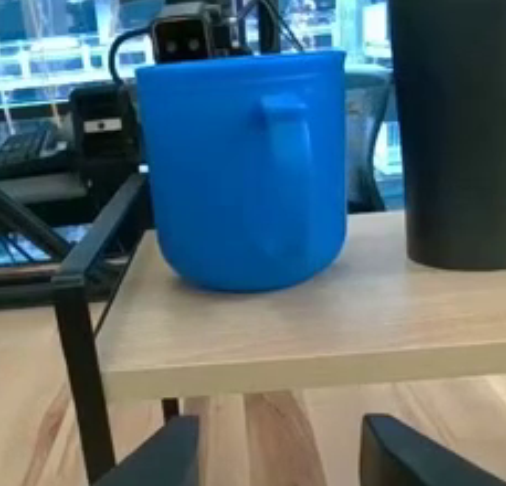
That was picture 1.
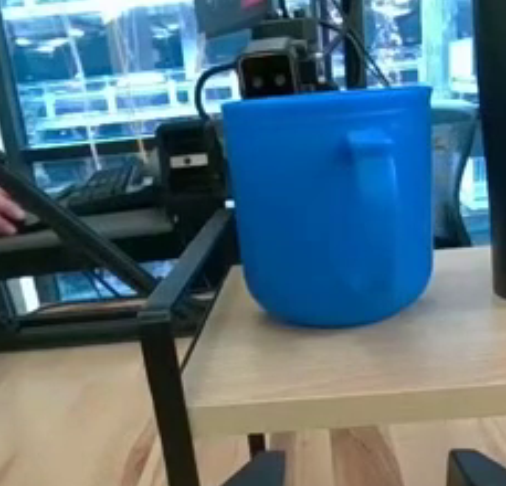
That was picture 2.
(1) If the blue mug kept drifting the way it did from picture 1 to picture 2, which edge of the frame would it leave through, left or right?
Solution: right
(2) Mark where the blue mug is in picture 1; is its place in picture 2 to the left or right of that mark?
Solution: right
